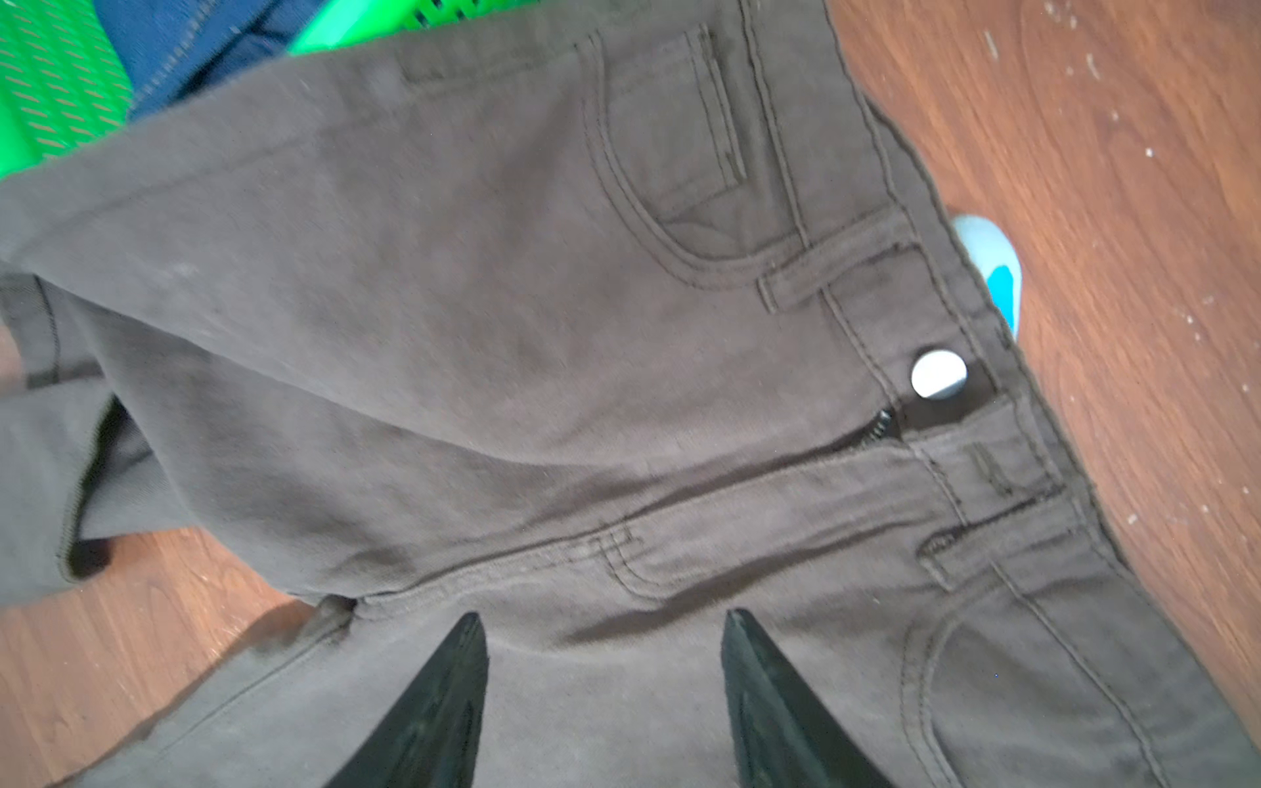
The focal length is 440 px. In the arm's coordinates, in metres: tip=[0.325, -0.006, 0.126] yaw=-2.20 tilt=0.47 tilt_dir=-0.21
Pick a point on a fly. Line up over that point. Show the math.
Fly: pixel (682, 487)
Where the gripper would land: (666, 504)
Gap right in the image ≈ 0.008 m
Gap up in the image ≈ 0.008 m
Image right, in the arm's axes = (cos(yaw), sin(yaw)) = (cos(-2.20), sin(-2.20)) = (-0.589, -0.808)
Image up, in the arm's axes = (-sin(yaw), cos(yaw)) = (0.808, -0.589)
Move = gap right * image right + gap up * image up = 0.008 * (-0.589, -0.808) + 0.008 * (0.808, -0.589) = (0.002, -0.011) m
Goal = tip + move = (0.325, -0.006) + (0.002, -0.011) = (0.327, -0.017) m
Length of the move = sqrt(0.002^2 + (-0.011)^2) = 0.011 m
Already lined up (within 0.02 m)? 0.011 < 0.02, so yes
